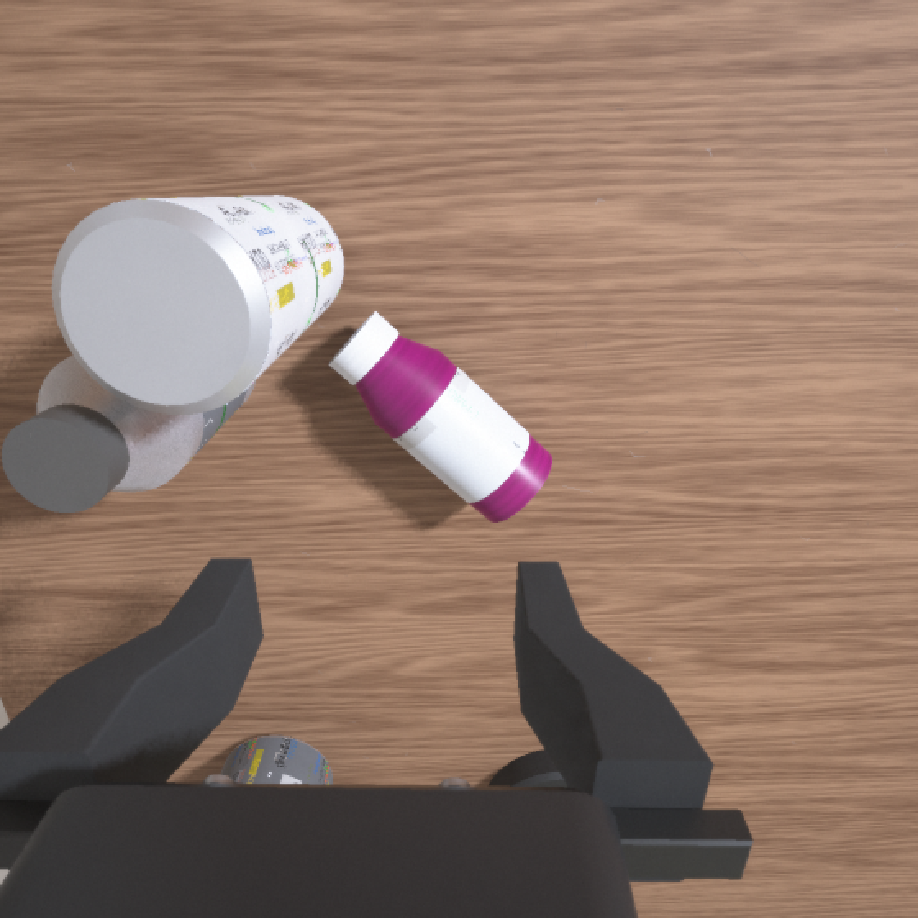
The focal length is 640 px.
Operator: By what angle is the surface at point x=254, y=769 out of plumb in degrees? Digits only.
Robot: 0
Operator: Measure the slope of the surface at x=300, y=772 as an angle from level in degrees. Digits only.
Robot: 90
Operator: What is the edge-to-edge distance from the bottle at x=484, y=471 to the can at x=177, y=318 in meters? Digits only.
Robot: 0.016
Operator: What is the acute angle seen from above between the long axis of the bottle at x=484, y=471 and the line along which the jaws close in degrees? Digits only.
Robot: 43
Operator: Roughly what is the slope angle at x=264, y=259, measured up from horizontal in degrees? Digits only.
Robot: 90
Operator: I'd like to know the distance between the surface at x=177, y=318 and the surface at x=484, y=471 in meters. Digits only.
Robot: 0.147
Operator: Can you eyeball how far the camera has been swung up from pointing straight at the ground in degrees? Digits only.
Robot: 23
